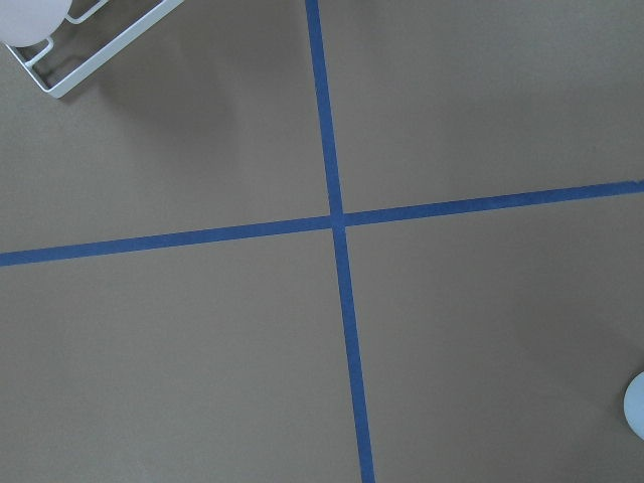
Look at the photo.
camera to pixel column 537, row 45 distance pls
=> Approx. 36.4 centimeters
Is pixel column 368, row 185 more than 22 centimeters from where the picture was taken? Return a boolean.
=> True
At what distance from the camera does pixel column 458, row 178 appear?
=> Approx. 36.1 centimeters
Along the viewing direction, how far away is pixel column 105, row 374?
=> Approx. 35.9 centimeters
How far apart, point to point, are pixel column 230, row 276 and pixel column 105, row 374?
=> Approx. 12.3 centimeters
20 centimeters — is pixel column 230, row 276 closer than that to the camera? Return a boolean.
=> False
